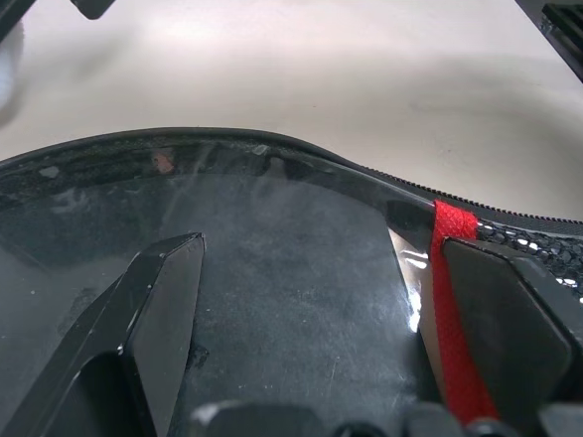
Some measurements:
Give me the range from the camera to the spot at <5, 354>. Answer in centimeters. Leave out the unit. 9.7
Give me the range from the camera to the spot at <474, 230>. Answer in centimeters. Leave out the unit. 10.9
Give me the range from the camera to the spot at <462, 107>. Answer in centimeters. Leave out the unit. 19.7
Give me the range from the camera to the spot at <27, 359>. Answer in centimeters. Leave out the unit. 9.6
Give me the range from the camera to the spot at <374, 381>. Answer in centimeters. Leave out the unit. 9.7
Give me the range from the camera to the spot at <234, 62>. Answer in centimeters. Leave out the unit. 21.5
